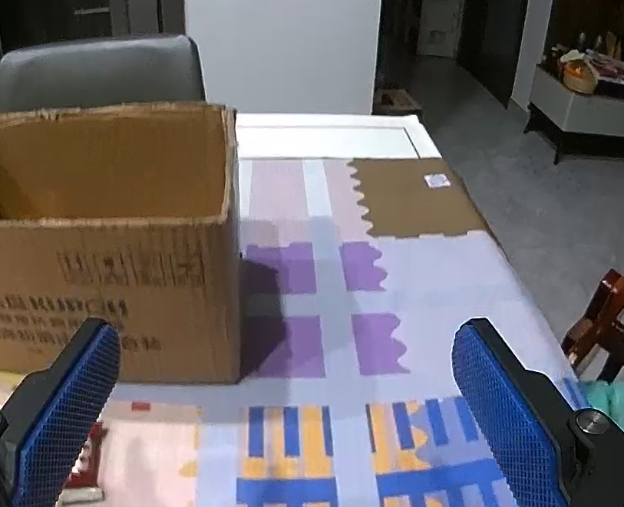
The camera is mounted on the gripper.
1. Judging by depth only, is the box near (80, 268) nearer to the viewer than pixel (572, 24)?
a. No
b. Yes
b
2. Pixel (229, 466) or pixel (493, 5), farther from camera?
a. pixel (493, 5)
b. pixel (229, 466)
a
3. Give me the direct distance from pixel (572, 24) to the box near (80, 268).
a. 960.6 centimetres
b. 403.8 centimetres
c. 622.8 centimetres
d. 261.8 centimetres
d
4. Is pixel (426, 100) nearer the camera than pixel (117, 286), or is it the reverse?
a. pixel (117, 286)
b. pixel (426, 100)
a
5. How much larger is the depth of pixel (4, 87) than that of pixel (323, 488)?
a. 18.2 centimetres
b. 36.7 centimetres
b
6. Measure pixel (426, 100) to pixel (323, 488), straight line.
a. 417.3 centimetres
b. 649.4 centimetres
c. 268.2 centimetres
c
7. How far are pixel (4, 87) and pixel (229, 466) from each other?
a. 102.0 centimetres
b. 71.9 centimetres
b
